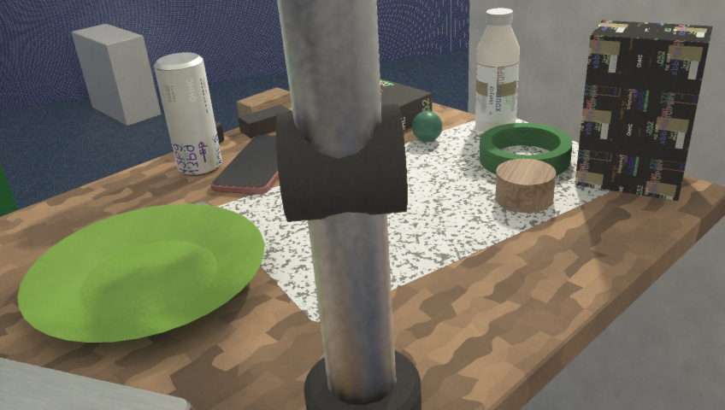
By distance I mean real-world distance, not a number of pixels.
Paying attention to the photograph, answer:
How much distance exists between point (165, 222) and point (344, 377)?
1.094 ft

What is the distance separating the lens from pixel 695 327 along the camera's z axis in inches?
42.80

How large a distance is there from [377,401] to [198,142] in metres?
0.441

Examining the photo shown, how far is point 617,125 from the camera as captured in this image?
646mm

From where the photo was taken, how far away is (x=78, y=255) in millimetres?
616

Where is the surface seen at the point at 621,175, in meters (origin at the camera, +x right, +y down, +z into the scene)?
(0.261, -0.030, 0.667)

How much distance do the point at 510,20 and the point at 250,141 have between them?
1.137ft

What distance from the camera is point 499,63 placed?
0.779 metres

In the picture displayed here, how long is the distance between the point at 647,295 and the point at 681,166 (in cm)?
56.0

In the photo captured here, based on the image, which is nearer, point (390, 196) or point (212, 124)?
point (390, 196)

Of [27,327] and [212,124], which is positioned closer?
[27,327]

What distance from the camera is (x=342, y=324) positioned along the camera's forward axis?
1.225ft

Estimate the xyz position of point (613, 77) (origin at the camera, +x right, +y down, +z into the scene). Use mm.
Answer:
(237, -121, 626)

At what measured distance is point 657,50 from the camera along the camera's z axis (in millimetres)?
597

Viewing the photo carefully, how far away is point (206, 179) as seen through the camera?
76.5 cm

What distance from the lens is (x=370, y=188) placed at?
1.059 ft
